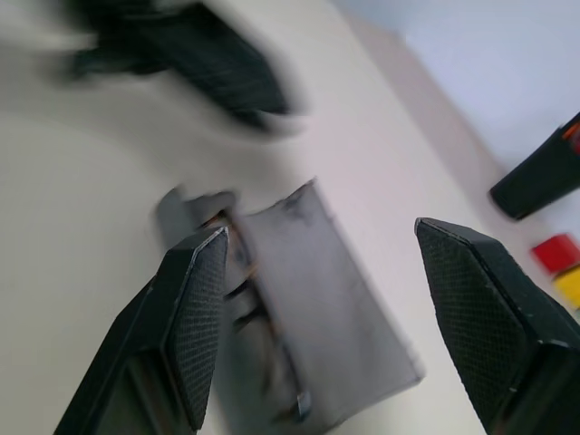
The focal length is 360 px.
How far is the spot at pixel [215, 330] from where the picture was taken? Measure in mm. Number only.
83

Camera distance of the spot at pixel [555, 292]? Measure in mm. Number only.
441

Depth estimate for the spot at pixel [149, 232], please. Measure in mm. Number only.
208

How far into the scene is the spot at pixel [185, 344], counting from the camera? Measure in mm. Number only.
66

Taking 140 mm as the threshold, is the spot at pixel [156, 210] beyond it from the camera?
yep

